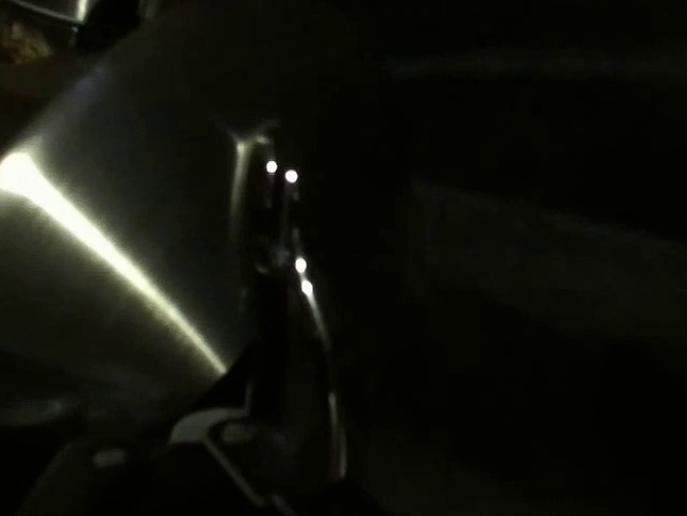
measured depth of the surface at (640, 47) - 38.1 cm
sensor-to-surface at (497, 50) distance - 41.1 cm
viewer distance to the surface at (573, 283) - 33.1 cm
